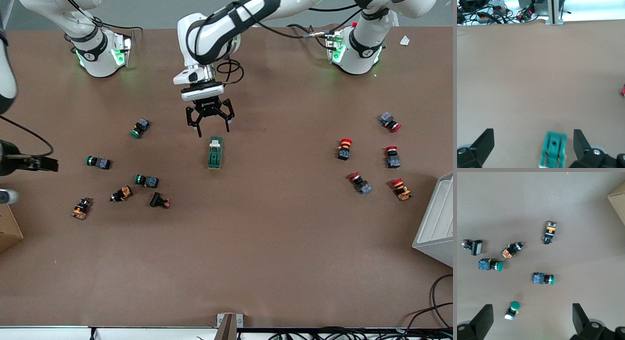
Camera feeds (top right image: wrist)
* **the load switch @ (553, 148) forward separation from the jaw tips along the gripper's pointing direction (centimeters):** 7.5
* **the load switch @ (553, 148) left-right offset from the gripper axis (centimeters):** 3.1 to the right
